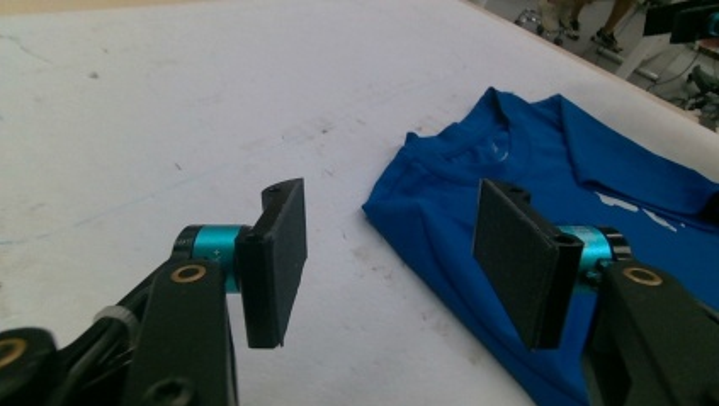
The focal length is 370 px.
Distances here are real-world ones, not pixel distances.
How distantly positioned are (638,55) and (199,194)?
3201mm

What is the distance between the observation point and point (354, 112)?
0.276 metres

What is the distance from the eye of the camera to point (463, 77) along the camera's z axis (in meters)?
0.369

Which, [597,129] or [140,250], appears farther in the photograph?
[597,129]

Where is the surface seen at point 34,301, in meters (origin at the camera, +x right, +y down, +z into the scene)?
(-0.120, 0.037, 0.135)

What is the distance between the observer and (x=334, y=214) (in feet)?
0.658

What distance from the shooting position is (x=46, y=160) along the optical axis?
18.0cm

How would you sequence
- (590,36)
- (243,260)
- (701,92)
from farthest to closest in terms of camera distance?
(590,36)
(701,92)
(243,260)

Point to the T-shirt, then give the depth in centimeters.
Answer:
(594, 160), 30.8 centimeters

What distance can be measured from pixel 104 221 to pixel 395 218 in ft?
0.446

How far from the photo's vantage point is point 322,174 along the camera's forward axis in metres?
0.221

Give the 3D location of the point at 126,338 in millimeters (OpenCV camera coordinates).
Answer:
(-40, 24, 63)

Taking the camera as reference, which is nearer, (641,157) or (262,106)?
(262,106)

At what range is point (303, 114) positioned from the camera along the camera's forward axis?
25.9cm

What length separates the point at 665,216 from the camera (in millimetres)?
279

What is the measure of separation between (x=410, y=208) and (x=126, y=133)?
164 mm

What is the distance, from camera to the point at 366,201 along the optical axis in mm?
214

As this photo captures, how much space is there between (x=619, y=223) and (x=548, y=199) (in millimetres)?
54
